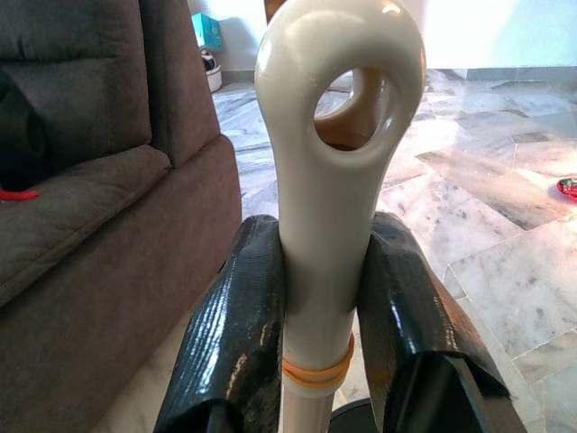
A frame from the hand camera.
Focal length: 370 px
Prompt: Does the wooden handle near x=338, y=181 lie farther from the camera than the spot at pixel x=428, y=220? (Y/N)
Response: N.

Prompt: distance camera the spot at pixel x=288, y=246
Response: Estimated at 3.1 in.

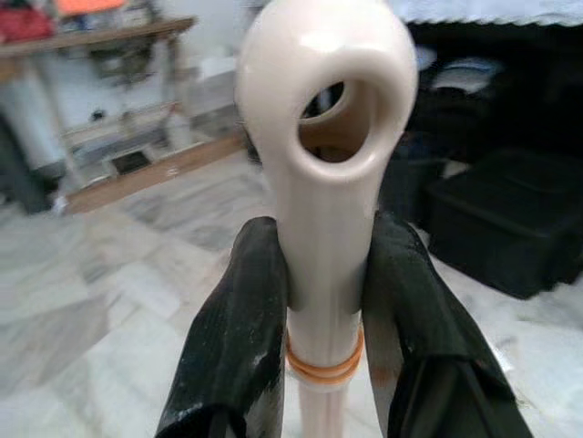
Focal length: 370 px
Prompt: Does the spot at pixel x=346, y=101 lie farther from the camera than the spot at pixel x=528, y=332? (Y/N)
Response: N.

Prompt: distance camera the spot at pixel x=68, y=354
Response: Estimated at 40.9 in.

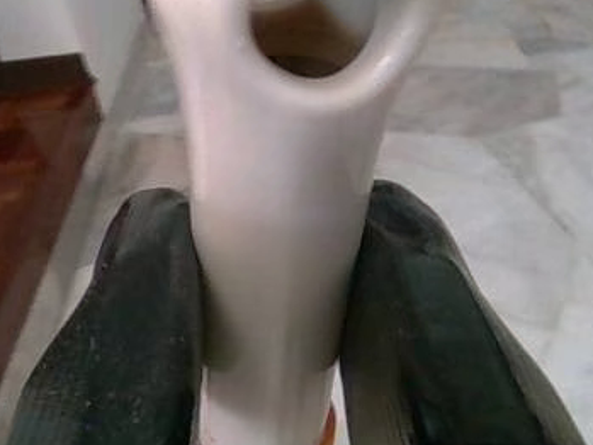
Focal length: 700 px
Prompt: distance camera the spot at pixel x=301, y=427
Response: Estimated at 4.1 in.

